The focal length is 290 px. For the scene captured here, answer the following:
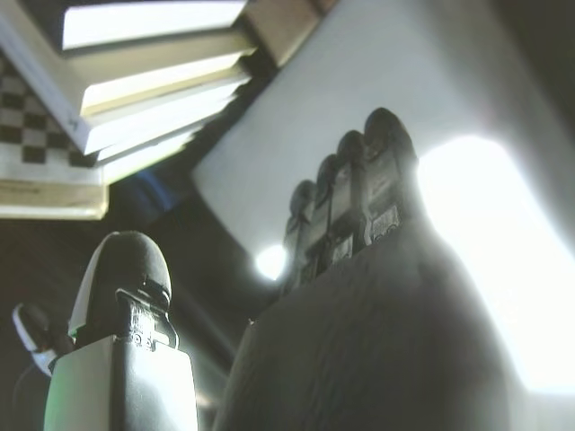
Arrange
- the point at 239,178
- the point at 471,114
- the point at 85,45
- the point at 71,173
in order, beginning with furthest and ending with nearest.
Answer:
the point at 239,178, the point at 471,114, the point at 71,173, the point at 85,45

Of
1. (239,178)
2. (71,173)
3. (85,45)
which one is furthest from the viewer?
(239,178)

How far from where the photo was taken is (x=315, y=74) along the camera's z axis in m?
0.361

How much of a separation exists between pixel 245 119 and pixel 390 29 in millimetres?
247

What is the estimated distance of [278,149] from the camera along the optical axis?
0.461 meters

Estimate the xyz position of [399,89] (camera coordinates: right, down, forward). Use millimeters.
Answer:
(101, -153, 324)

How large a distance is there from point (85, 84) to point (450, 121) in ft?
1.094

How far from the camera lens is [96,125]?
0.625 ft

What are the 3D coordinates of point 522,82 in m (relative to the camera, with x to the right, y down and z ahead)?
(0.271, -0.186, 0.368)

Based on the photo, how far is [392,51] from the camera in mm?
305

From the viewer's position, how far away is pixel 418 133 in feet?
1.146

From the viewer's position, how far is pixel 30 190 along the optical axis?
0.211 metres

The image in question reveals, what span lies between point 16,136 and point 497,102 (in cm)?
45.6

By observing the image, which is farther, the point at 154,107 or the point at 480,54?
the point at 480,54

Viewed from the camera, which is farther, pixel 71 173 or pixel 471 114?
pixel 471 114

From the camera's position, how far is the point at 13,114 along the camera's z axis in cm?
21.6

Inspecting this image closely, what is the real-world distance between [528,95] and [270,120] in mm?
344

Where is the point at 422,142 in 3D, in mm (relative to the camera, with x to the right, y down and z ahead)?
(138, -104, 355)

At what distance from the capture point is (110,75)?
0.176 meters

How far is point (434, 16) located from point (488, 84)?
0.100 meters

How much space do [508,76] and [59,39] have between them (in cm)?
42.7

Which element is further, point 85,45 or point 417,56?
point 417,56

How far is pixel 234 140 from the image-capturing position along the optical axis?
1.633 ft
